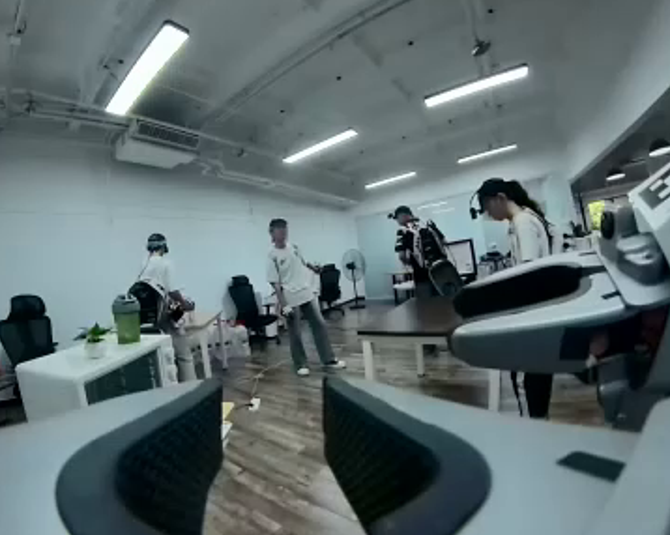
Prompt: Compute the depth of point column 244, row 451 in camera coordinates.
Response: Point column 244, row 451 sits about 65.1 in away.

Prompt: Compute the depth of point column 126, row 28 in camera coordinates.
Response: Point column 126, row 28 sits about 54.4 in away.

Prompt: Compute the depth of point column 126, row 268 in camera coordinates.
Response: Point column 126, row 268 sits about 115.7 in away.

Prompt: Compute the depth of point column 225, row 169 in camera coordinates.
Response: Point column 225, row 169 sits about 152.9 in away.

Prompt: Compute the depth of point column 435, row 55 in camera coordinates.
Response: Point column 435, row 55 sits about 123.8 in away.

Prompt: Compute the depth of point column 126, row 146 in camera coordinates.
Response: Point column 126, row 146 sits about 99.9 in away.

